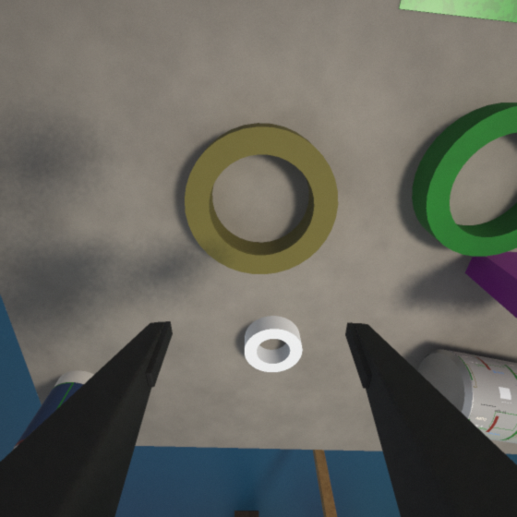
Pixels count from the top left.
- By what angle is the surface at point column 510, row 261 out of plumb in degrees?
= 0
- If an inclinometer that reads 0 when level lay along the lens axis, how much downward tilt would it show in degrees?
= 62
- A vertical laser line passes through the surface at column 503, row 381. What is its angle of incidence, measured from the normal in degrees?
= 68
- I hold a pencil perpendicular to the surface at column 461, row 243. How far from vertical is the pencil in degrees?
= 0
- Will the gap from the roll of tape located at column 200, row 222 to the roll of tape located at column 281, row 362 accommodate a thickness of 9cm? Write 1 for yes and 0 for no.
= 0
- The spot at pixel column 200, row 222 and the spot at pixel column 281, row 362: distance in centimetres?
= 16
